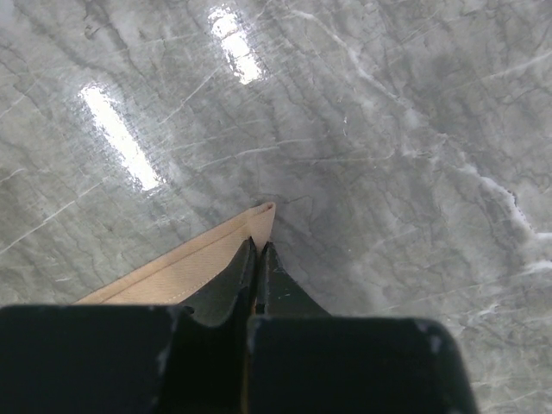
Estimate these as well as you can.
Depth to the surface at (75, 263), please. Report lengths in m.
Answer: 0.153 m
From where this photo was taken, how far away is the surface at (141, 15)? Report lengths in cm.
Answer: 12.6 cm
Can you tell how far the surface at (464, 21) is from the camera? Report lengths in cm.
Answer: 13.1 cm
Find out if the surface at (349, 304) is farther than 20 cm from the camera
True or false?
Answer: False
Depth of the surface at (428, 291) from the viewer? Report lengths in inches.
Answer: 6.5 in
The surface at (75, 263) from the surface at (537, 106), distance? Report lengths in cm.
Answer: 21.4 cm
